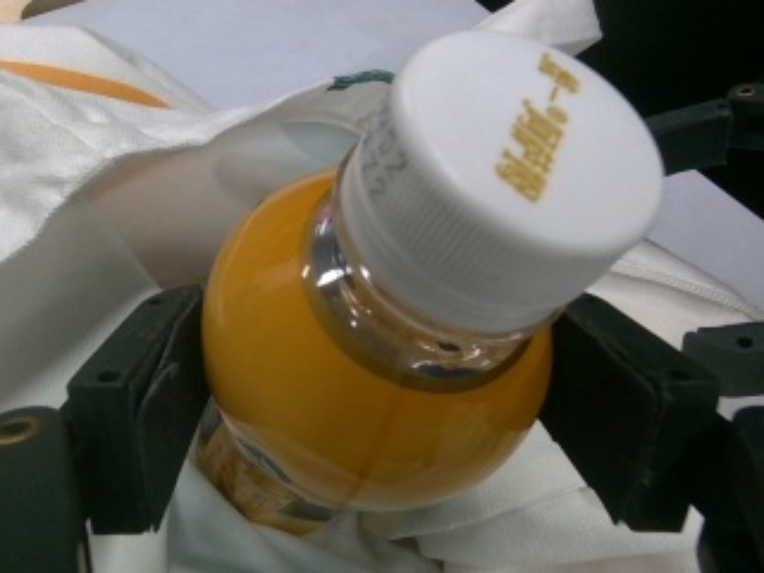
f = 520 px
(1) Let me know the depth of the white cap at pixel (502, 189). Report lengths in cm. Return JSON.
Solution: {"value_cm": 3.7}
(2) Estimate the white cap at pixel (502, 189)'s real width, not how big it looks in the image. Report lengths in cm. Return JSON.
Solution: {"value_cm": 2.1}
